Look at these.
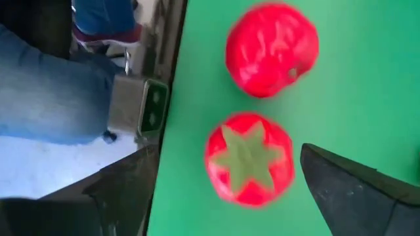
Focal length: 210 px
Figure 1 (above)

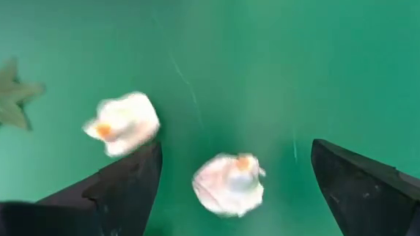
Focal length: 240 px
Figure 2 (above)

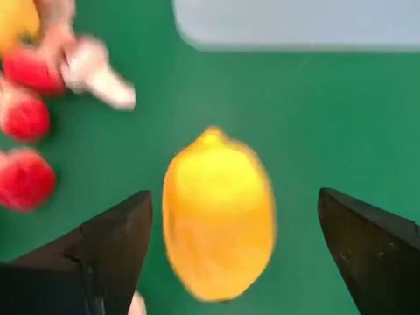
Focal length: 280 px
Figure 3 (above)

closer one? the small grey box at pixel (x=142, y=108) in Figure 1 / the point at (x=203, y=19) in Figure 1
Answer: The small grey box at pixel (x=142, y=108) in Figure 1.
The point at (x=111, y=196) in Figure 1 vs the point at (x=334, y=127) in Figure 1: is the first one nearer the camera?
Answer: Yes.
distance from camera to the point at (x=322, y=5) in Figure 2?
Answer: 140 millimeters.
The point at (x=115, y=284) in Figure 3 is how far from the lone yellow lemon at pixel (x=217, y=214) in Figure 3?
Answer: 63 millimeters.
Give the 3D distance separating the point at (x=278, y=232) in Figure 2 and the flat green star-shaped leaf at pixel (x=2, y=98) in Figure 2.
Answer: 164 millimeters.
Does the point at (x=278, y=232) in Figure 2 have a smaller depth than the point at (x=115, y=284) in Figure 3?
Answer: No.
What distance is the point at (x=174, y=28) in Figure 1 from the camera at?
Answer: 213 millimeters.
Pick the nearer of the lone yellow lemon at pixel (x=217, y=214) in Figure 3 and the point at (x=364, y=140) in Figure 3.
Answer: The lone yellow lemon at pixel (x=217, y=214) in Figure 3.
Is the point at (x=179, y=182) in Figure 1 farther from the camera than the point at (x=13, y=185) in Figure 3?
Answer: Yes.
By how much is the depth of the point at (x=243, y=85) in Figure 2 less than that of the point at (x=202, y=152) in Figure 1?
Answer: 86 millimeters.
